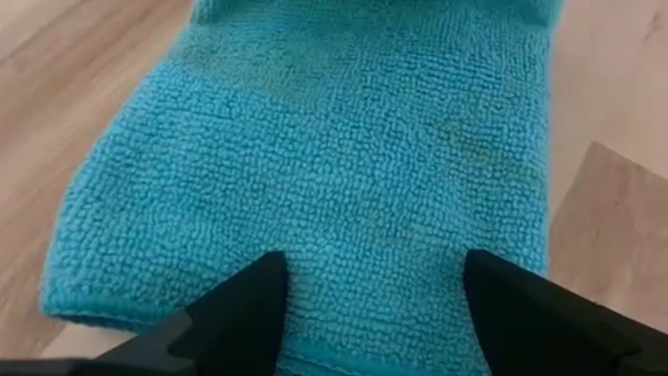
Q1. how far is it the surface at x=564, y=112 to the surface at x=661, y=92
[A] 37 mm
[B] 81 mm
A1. [A] 37 mm

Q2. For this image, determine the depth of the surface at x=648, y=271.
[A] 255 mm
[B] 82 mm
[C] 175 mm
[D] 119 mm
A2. [D] 119 mm

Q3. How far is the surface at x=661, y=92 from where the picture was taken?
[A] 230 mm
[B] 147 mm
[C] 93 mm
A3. [B] 147 mm

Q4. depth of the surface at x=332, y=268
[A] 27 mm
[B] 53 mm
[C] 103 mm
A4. [C] 103 mm

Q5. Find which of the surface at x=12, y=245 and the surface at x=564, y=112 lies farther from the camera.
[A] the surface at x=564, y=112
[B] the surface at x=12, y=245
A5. [A] the surface at x=564, y=112

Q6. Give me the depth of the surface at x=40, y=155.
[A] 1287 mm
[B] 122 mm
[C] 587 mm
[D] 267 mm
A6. [B] 122 mm

